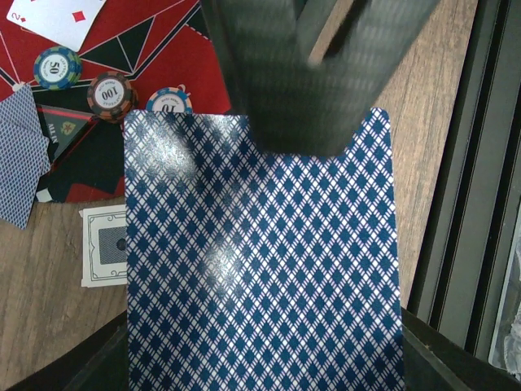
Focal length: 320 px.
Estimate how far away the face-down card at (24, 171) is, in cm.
28.5
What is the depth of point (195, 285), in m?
0.070
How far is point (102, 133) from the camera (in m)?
0.286
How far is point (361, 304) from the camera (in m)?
0.070
